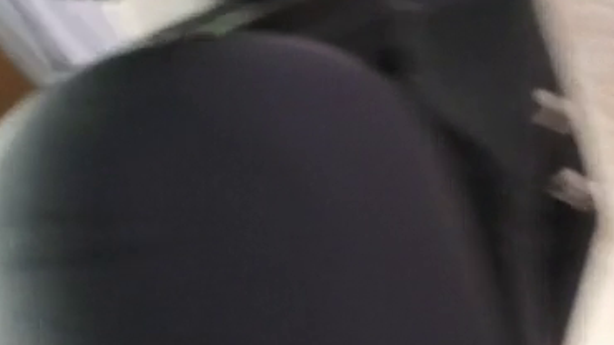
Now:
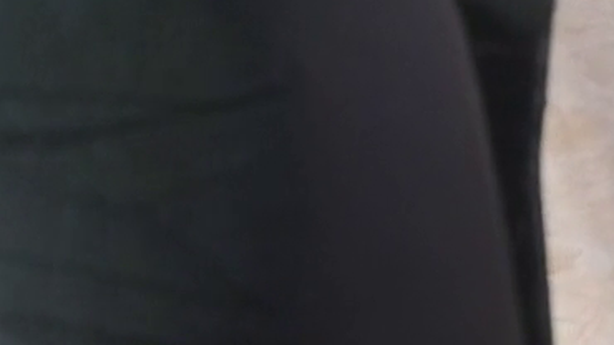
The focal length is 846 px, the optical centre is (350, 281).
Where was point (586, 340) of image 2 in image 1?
out of view
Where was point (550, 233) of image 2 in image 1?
out of view
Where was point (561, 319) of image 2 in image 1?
out of view
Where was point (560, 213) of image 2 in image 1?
out of view
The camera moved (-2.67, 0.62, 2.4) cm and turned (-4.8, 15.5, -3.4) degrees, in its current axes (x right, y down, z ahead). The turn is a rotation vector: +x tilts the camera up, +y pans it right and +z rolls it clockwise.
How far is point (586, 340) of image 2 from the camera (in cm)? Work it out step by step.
Match in image 1: out of view, so can't triangulate
Depth by eye ≈ 30.2 cm
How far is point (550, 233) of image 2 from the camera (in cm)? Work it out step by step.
Match in image 1: out of view, so can't triangulate
Depth by eye ≈ 33.8 cm
